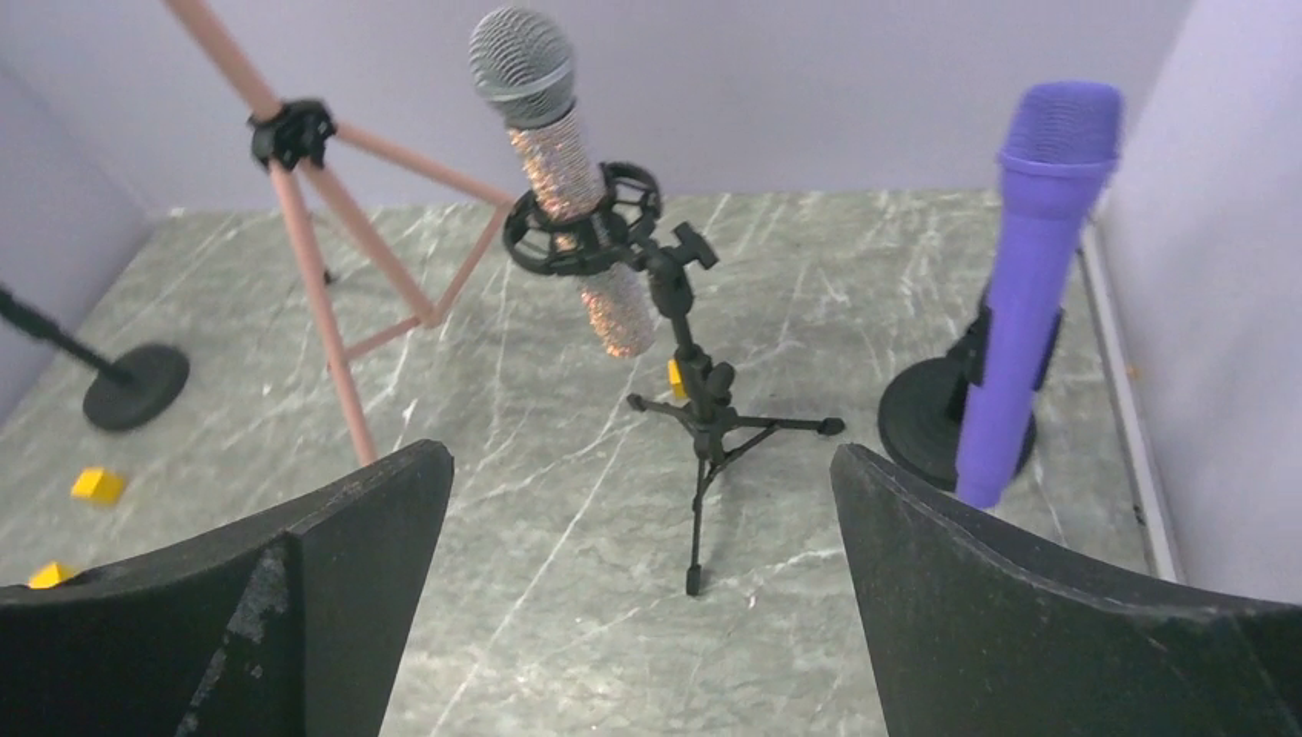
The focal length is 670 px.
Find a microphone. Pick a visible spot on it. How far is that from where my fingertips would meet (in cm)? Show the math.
Where the fingertips would meet: pixel (637, 449), depth: about 14.9 cm
Microphone: pixel (1060, 149), depth: about 28.6 cm
Forward = object depth - fingertip depth = 28.6 - 14.9 = 13.7 cm
Right of the fingertips: about 17.8 cm
Down from the fingertips: about -11.2 cm
Distance = sqrt(forward^2 + right^2 + down^2) = sqrt(13.7^2 + 17.8^2 + (-11.2)^2) = 25.1 cm
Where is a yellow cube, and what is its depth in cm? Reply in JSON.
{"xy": [97, 487], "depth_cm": 62.8}
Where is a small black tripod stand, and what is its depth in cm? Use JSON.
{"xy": [707, 415], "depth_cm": 45.9}
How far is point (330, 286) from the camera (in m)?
0.760
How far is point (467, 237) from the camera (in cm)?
76.1
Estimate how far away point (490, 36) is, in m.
0.311
